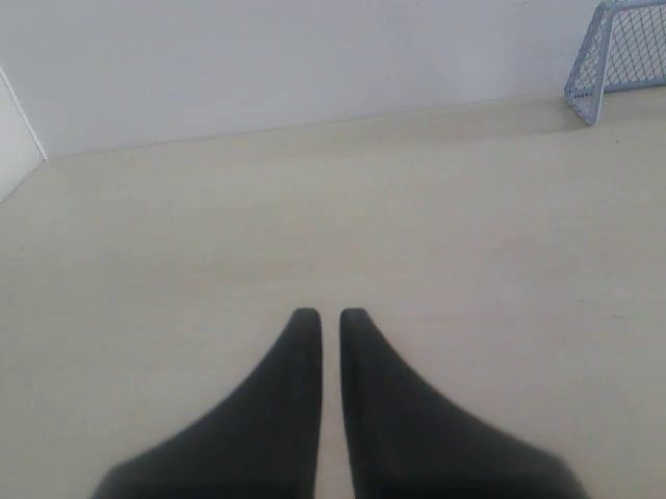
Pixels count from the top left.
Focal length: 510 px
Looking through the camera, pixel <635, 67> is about 61.4cm away.
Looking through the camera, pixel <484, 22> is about 61.7cm away.
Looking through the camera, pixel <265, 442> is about 6.4cm away.
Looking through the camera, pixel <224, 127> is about 70.5cm away.
